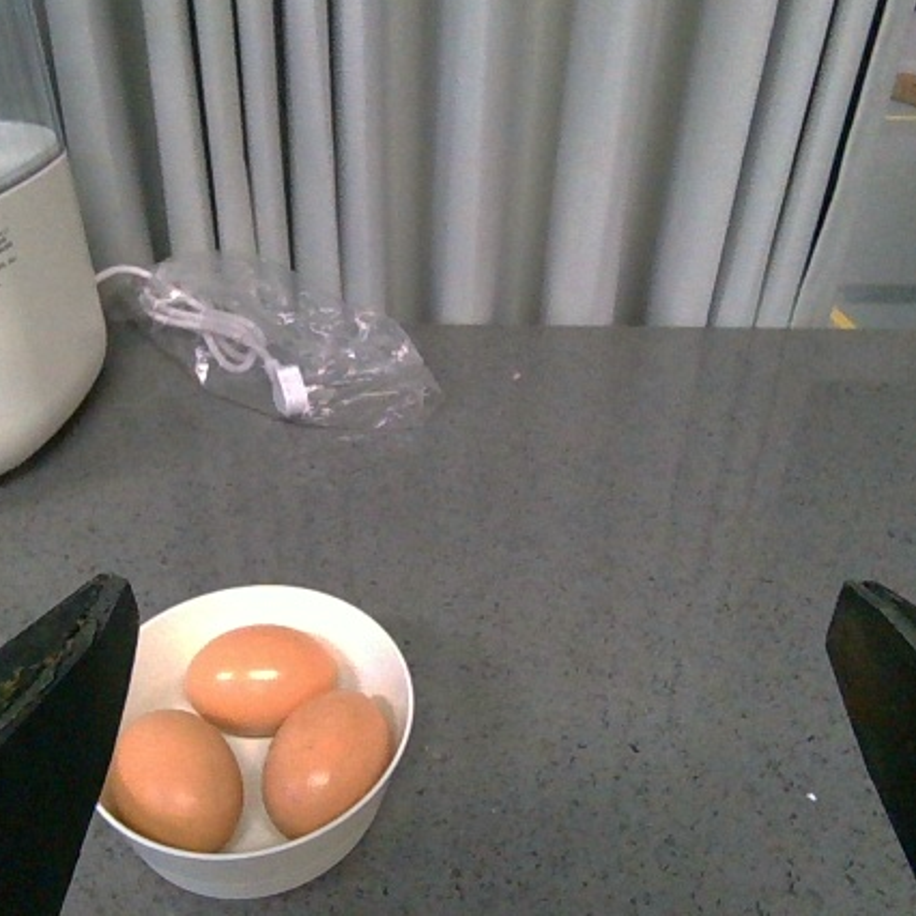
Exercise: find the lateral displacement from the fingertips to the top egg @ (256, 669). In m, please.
left: 0.062m
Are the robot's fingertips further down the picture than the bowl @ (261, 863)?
no
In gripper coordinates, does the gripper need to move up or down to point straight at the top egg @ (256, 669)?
down
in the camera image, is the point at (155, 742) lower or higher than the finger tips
lower
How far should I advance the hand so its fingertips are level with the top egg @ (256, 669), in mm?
approx. 154mm
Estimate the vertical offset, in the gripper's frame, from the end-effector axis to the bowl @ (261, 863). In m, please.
down: 0.179m
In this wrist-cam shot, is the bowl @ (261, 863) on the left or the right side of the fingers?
left
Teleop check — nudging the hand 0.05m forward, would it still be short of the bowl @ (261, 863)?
yes
